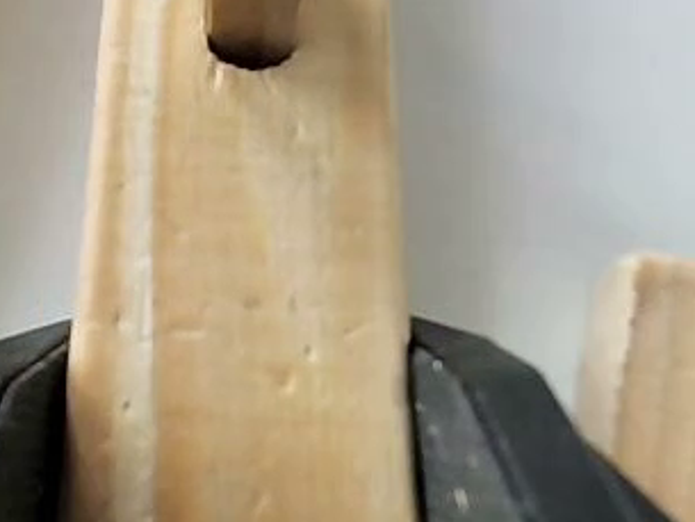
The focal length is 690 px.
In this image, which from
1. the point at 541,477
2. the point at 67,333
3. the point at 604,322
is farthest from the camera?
the point at 604,322

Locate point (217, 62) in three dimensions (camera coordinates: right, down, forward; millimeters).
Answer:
(-17, -26, 91)

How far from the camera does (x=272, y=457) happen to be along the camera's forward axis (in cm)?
7.4

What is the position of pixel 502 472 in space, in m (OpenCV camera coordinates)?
(0.013, 0.019, 0.062)

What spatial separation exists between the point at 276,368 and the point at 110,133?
37 mm

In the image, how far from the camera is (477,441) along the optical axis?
0.066 metres

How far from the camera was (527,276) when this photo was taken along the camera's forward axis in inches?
4.39

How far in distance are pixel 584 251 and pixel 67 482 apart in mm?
84

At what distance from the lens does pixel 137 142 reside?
8.5 centimetres

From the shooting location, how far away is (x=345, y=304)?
83 millimetres

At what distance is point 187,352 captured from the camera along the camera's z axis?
0.077 m

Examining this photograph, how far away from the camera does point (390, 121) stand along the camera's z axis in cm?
9.4

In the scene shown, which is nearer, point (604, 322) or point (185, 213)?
point (185, 213)

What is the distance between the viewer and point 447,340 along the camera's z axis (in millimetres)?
83

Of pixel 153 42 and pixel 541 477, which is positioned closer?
pixel 541 477

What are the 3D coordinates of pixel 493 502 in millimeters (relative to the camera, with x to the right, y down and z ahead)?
(13, 22, 63)

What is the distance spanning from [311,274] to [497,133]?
0.053 m

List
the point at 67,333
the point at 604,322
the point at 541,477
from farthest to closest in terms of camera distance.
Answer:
1. the point at 604,322
2. the point at 67,333
3. the point at 541,477

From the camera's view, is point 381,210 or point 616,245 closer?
point 381,210

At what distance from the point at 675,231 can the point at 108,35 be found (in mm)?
91

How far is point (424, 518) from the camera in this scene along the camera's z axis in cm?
7.7

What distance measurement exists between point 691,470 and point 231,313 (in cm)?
6.6
